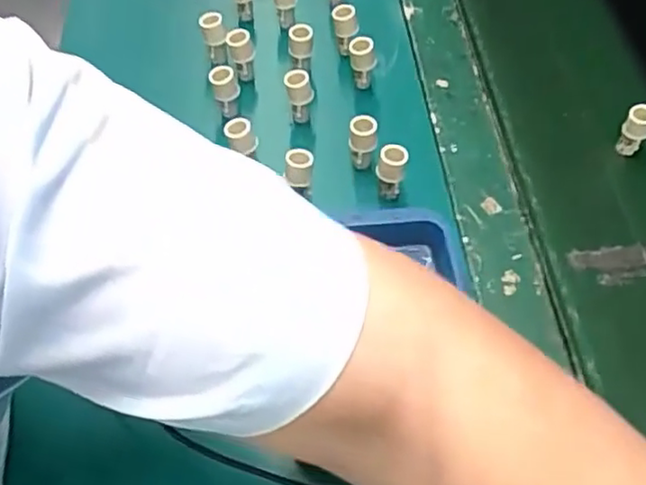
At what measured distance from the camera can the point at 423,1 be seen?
1.969 feet

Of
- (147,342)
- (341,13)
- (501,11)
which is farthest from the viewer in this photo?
(501,11)

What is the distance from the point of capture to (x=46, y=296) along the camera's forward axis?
0.178m

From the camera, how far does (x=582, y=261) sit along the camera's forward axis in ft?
1.524

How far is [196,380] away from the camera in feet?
0.660

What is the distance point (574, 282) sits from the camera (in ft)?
1.497

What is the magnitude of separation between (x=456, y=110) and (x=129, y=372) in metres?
0.394

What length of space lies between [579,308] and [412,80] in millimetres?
226

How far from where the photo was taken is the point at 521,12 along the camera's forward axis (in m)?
0.898

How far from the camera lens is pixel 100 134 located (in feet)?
0.603

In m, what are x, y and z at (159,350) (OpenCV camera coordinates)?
(-0.048, 0.032, 0.193)

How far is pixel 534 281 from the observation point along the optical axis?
1.457 feet

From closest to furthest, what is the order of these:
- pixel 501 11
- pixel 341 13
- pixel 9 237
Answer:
pixel 9 237
pixel 341 13
pixel 501 11

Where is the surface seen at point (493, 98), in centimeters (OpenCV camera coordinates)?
(14.0, -11.8, 53.9)

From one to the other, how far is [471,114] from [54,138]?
15.97 inches

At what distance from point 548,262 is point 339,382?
29.3 cm

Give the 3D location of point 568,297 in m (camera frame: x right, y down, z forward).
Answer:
(0.168, 0.038, 0.448)

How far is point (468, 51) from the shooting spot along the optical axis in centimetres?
57.6

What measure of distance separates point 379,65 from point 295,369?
405mm

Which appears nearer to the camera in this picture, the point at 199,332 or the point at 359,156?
the point at 199,332

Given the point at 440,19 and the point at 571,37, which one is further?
the point at 571,37

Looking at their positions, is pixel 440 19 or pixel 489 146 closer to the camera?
pixel 489 146

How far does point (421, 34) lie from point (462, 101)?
0.292ft
